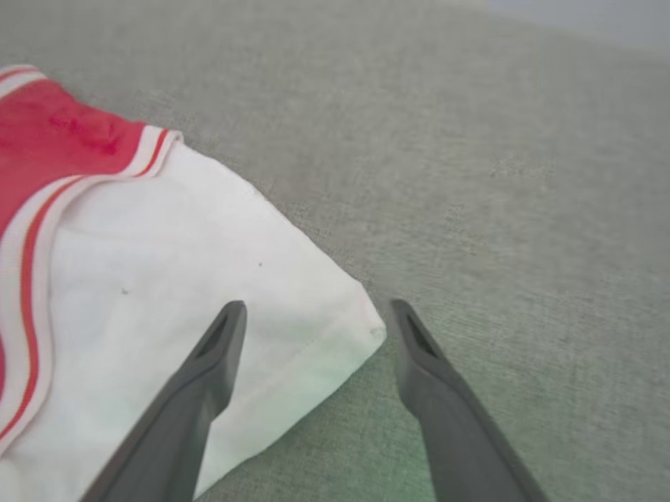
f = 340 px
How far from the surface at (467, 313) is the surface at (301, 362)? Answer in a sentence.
As the crow flies, the surface at (301, 362) to the surface at (467, 313) is 69 mm.
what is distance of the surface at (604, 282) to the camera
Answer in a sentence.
The photo places the surface at (604, 282) at a depth of 152 mm.
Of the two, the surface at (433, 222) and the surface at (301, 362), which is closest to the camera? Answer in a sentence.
Of the surface at (433, 222) and the surface at (301, 362), nearest the camera position is the surface at (301, 362).
